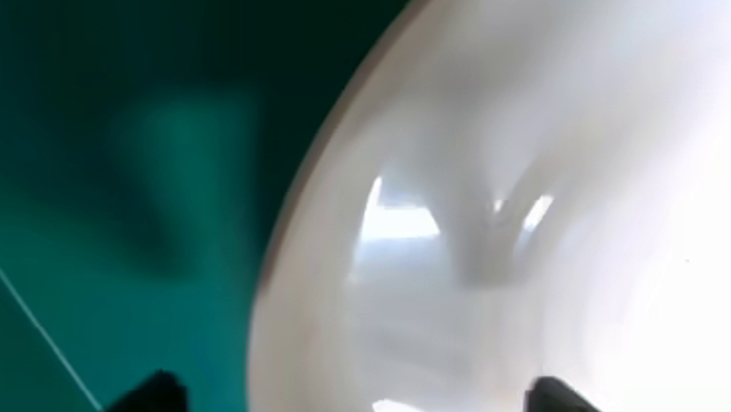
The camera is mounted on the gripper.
Input: Which one is deeper in the image, the spot at pixel <452, 411> or the spot at pixel <60, 260>? Reply in plain English.
Output: For the spot at pixel <60, 260> versus the spot at pixel <452, 411>, the deeper object is the spot at pixel <452, 411>.
Input: Camera-to-spot at pixel <652, 313> range? [metres] Reply in plain English.
Output: The distance from the camera to the spot at pixel <652, 313> is 0.121 m.
Input: How much distance separates the camera from the spot at pixel <210, 244>? [metres] Reply in plain English.
Output: From the viewpoint of this photo, the spot at pixel <210, 244> is 0.108 m away.
Input: What's the 3D distance the spot at pixel <276, 302> to the spot at pixel <428, 284>? [metres] Reply in plain English.
Output: The Euclidean distance from the spot at pixel <276, 302> to the spot at pixel <428, 284> measures 0.027 m.
Input: Give the 3D distance separating the spot at pixel <452, 411> and the spot at pixel <60, 260>. [metres] Reply in plain English.
Output: Taking depth into account, the spot at pixel <452, 411> and the spot at pixel <60, 260> are 0.078 m apart.
Input: What's the depth of the spot at pixel <428, 284> in this frame? [metres] Reply in plain English.
Output: From the viewpoint of this photo, the spot at pixel <428, 284> is 0.113 m away.
